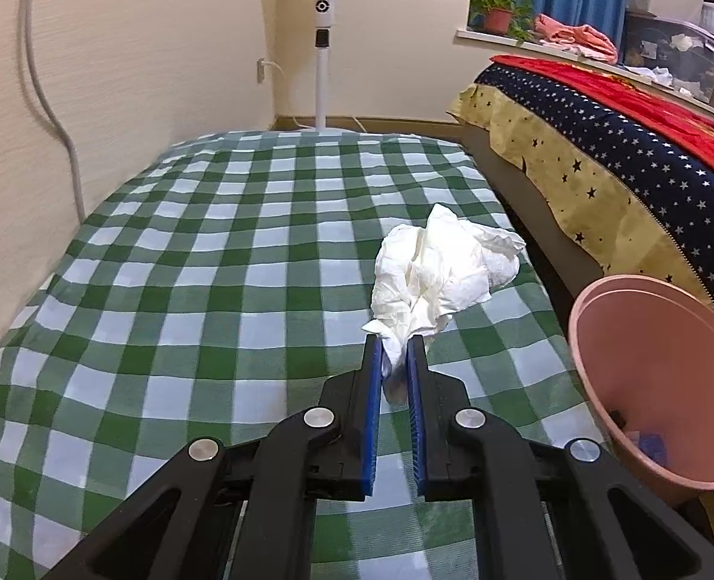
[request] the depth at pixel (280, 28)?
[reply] I'd estimate 1202 mm.
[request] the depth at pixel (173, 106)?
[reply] I'd estimate 544 mm.
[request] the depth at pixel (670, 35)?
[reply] I'd estimate 1191 mm.
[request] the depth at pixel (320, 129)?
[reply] I'd estimate 1298 mm.
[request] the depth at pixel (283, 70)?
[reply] I'd estimate 1321 mm.
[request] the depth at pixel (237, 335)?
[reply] I'd estimate 254 mm.
